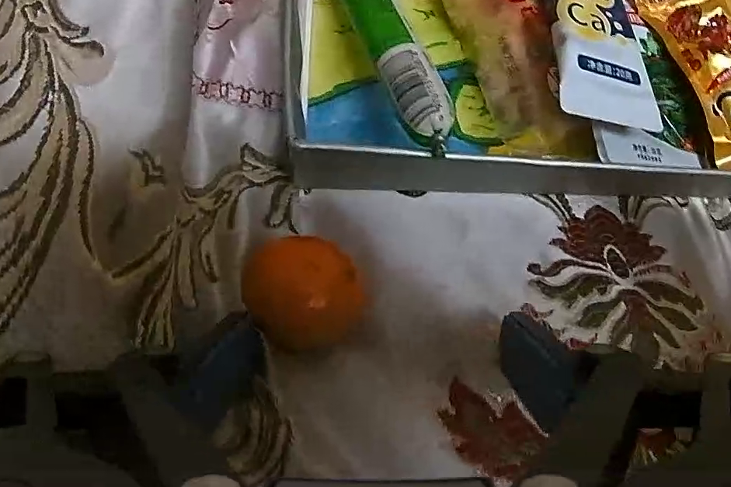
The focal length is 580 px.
Estimate the distance between the camera and the small orange fruit. Use cm. Digits only.
=> 15.6
The small orange fruit width, in cm? Digits only.
=> 3.4
Can you estimate how far the green tube at <404, 66> is from the small orange fruit at <304, 294>, in cm? Digits only.
=> 7.6
From where this photo was taken, how far away is the green tube, in cm? Digits only.
=> 17.8
